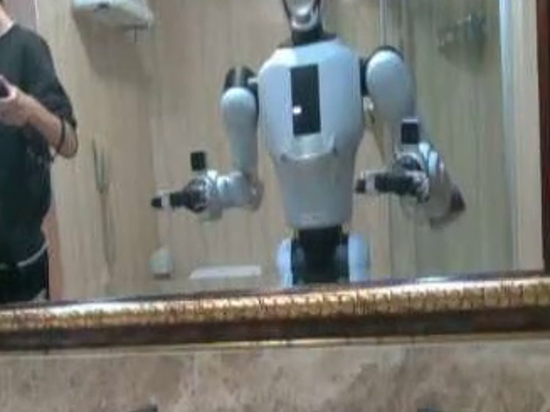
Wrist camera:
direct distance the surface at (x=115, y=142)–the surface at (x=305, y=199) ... 1.76 meters
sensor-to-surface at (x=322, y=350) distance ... 0.65 meters
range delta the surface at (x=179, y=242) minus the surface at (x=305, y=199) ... 1.88 meters
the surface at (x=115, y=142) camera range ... 2.98 meters
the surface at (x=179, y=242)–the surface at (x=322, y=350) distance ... 2.82 meters
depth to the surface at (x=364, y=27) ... 3.03 meters
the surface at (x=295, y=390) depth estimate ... 0.67 meters
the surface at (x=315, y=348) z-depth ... 0.66 meters
